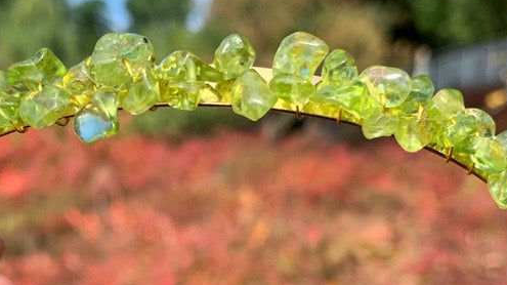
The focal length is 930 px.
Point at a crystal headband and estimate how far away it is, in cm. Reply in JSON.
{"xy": [248, 98], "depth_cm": 16.6}
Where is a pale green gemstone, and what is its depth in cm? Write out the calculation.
Position in the image: (119, 58)
Opposite edges: (89, 74), (150, 43)
Size in pixels = sqrt((150 - 89)**2 + (74 - 43)**2) = 68 px
Physical size ~ 1.2 cm
Depth = focal length * physical size / size in pixels = 930 * 1.2 / 68 = 16.4 cm
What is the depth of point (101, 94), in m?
0.168
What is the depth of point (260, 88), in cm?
16.6
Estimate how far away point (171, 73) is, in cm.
16.8
